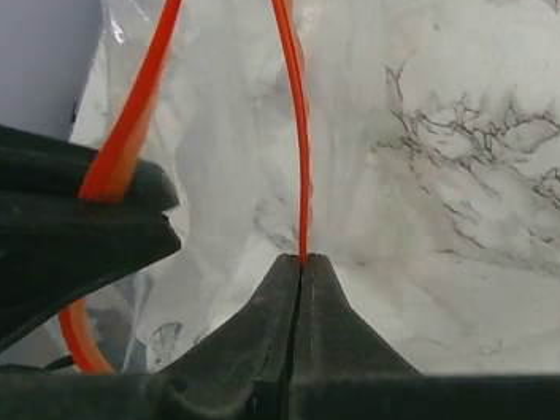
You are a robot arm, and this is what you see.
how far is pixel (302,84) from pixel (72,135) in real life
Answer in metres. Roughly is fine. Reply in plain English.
The vector from pixel (72,135) to pixel (302,84) has a length of 0.28 metres.
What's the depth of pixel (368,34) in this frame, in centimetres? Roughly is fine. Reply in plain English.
The range from the camera to pixel (368,34) is 34 centimetres.
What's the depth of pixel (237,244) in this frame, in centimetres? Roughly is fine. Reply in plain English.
Pixel (237,244) appears at a camera distance of 40 centimetres.
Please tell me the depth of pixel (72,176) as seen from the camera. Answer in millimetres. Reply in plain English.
Pixel (72,176) is at a depth of 146 millimetres.
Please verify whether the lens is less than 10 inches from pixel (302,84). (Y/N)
N.
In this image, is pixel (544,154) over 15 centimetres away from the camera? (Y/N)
Y.
